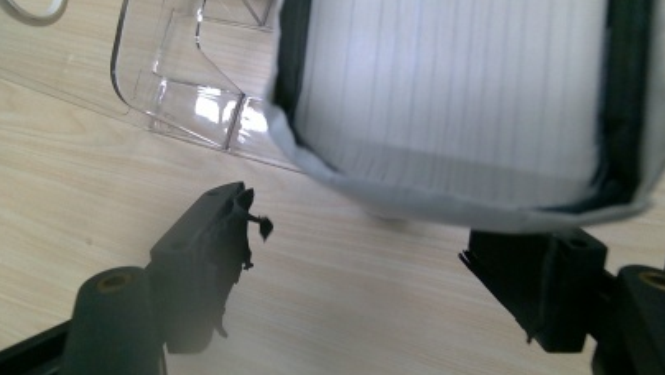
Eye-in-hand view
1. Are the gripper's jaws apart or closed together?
The gripper's jaws are apart.
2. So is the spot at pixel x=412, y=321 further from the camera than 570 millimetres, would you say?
no
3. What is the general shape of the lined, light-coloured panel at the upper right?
Roughly rectangular
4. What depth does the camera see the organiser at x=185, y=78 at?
roughly 286 millimetres
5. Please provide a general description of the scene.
The photo looks onto a pale, wood-grained surface, with the two dark jaws of a gripper at the lower left and lower right. A grey and black object with a finely lined, light-coloured panel occupies the upper right. A clear plastic container with compartments lies at the upper left.
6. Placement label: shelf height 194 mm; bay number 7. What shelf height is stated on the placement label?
194 mm
